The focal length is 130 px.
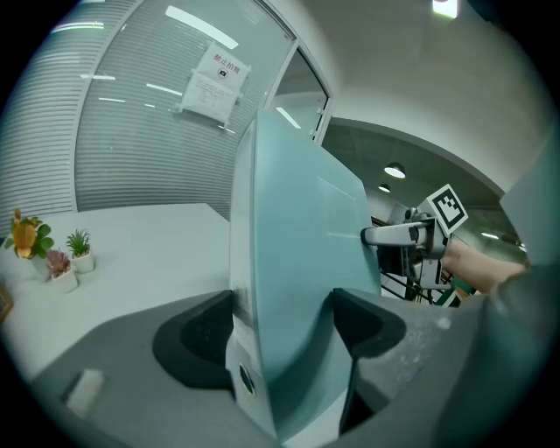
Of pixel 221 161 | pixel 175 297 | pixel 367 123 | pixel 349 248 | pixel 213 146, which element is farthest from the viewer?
pixel 367 123

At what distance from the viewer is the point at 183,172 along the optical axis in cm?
66.0

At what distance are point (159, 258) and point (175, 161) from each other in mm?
638

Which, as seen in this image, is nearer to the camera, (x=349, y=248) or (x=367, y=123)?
(x=349, y=248)

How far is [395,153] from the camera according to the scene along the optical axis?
2.814m

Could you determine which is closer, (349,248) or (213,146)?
(349,248)

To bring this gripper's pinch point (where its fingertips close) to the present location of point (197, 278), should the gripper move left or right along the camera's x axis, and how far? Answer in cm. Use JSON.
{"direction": "left", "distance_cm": 20.1}

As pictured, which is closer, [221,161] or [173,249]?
[173,249]

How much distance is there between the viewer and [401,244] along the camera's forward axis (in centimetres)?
13.8

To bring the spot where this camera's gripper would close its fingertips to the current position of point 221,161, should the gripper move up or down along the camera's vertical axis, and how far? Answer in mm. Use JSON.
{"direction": "up", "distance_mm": 502}

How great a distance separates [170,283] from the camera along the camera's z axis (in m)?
0.217

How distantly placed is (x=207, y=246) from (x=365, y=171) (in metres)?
5.994

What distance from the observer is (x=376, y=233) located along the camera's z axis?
155 mm

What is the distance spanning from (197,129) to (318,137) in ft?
4.726

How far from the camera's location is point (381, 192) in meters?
5.145

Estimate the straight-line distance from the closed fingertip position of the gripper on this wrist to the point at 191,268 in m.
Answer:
0.291

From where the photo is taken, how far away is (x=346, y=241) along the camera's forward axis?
0.376 feet

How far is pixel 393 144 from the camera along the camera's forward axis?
8.424 ft

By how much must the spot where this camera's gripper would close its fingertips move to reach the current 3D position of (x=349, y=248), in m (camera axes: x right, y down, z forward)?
(0.056, -0.033, 0.005)

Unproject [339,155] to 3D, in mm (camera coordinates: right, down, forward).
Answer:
(2210, -2738, 4512)

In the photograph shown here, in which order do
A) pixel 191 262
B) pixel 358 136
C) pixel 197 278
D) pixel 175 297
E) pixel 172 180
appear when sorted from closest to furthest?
pixel 175 297 → pixel 197 278 → pixel 191 262 → pixel 172 180 → pixel 358 136

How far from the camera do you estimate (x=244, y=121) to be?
77.2 centimetres

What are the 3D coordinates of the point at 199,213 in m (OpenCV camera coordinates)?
(-0.383, -0.057, 0.555)

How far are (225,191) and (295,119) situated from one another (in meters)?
1.324

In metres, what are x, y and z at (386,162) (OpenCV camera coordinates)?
(3.479, -2.130, 3.472)

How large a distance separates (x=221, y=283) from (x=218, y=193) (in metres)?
0.817

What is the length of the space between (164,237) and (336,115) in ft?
7.296
